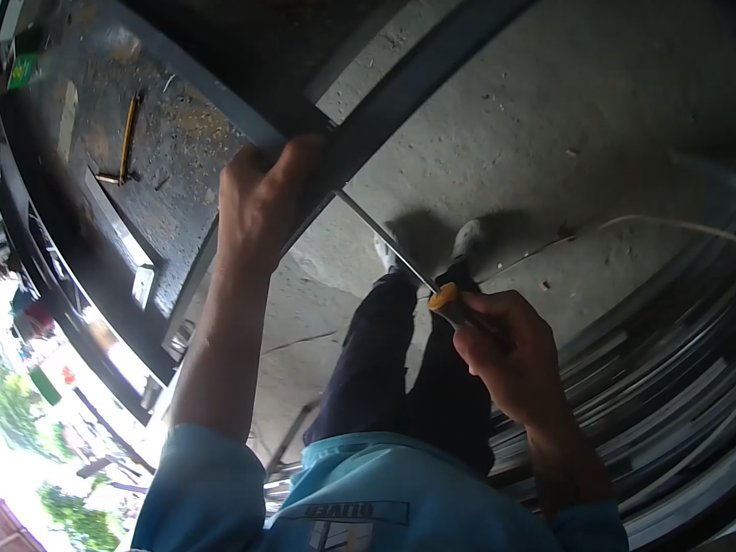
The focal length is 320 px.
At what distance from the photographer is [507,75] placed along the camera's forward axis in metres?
0.713

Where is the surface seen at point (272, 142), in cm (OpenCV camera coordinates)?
(-7.1, -10.0, 21.5)

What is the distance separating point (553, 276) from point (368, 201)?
2.201ft

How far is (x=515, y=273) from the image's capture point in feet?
3.238

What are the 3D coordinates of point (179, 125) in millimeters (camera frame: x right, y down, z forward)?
(-207, -166, 277)

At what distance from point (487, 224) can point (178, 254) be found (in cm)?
85.6

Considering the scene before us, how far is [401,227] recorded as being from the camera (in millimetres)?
1011

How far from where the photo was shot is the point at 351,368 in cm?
60.1

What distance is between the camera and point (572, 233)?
0.865 metres

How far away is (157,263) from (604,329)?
898 millimetres

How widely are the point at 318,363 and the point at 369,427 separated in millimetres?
1054

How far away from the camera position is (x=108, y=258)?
42.0cm

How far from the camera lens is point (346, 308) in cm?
130.6

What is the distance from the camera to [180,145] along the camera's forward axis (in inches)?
11.34

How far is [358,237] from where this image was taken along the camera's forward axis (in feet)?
3.570

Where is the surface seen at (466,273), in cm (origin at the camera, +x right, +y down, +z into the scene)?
(30.0, -0.6, 93.7)
